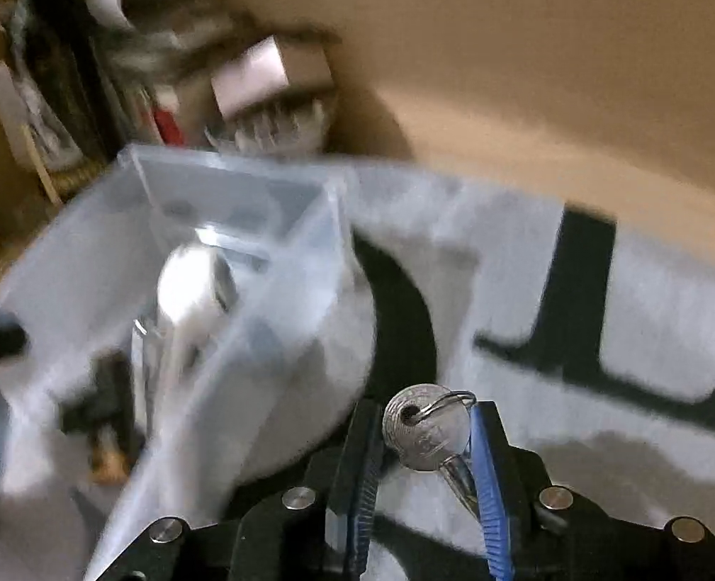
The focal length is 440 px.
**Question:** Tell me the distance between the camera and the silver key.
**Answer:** 12.5 centimeters

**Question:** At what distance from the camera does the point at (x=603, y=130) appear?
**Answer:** 28.5 centimeters

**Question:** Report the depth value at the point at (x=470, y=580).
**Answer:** 15.8 centimeters

